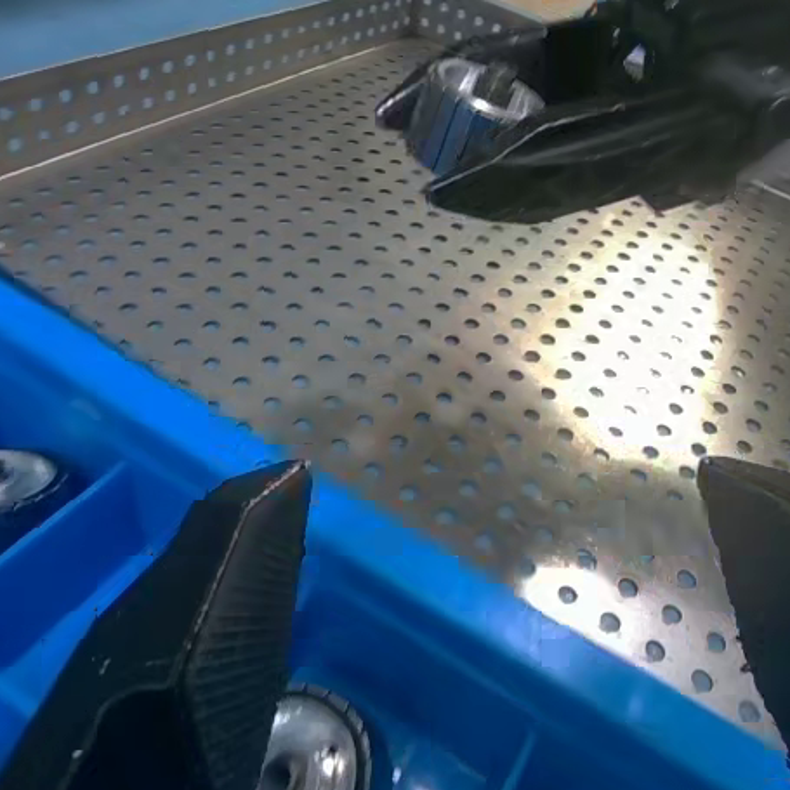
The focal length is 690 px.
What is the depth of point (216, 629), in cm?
6.7
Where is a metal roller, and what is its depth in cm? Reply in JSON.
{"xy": [471, 103], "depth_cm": 16.6}
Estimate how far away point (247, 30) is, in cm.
38.9
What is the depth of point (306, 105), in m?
0.41
